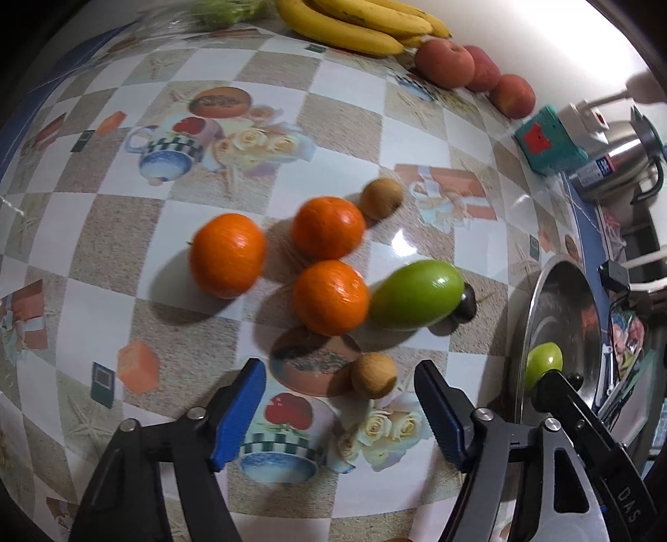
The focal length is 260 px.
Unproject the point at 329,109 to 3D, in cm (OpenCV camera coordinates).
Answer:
(-0.6, -14.8, 16.6)

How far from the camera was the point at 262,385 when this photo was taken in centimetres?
10.7

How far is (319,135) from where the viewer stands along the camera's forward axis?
0.525 ft

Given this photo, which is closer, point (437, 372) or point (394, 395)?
point (437, 372)

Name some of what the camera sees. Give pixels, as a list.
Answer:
- silver kettle (621, 156)

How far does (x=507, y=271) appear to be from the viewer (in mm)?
191

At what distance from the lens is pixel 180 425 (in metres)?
0.062

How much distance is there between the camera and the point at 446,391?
85mm

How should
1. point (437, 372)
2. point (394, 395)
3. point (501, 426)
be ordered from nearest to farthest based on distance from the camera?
point (501, 426) → point (437, 372) → point (394, 395)

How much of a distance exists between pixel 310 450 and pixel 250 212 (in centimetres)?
14.3

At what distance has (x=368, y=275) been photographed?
154mm

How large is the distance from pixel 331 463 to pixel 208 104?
26.7 centimetres

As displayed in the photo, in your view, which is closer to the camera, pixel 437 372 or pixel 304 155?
pixel 437 372

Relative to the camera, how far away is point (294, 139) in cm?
15.4

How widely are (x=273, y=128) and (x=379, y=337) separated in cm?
16.1

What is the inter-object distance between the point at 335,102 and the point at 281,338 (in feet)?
0.615

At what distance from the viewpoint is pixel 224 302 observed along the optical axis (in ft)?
0.421

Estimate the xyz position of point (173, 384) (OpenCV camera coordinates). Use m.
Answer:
(-0.090, 0.049, 0.112)
